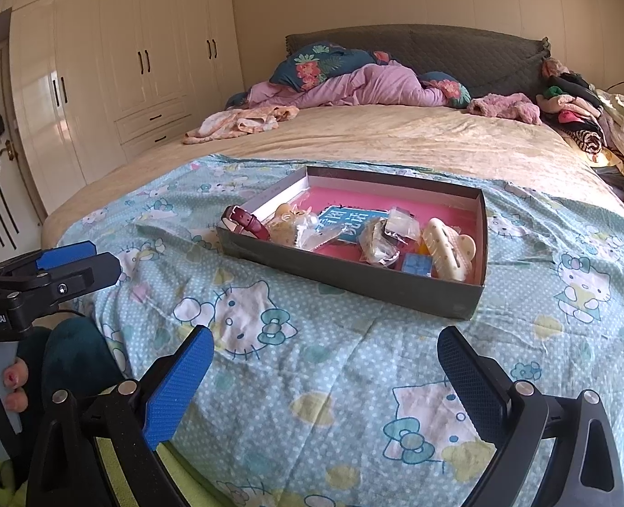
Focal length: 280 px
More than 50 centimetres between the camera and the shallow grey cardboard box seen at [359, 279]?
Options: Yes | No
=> No
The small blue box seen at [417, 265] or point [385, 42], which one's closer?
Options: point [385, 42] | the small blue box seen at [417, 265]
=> the small blue box seen at [417, 265]
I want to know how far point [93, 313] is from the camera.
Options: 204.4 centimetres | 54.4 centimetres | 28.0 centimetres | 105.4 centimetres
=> 28.0 centimetres
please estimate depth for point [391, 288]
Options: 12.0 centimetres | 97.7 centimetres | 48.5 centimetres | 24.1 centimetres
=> 24.1 centimetres
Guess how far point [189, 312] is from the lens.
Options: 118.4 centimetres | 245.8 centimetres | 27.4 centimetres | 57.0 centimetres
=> 27.4 centimetres
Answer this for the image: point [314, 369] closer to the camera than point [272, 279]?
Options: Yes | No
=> Yes
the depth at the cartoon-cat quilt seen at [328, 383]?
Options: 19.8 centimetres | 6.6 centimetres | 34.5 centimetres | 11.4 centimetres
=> 19.8 centimetres
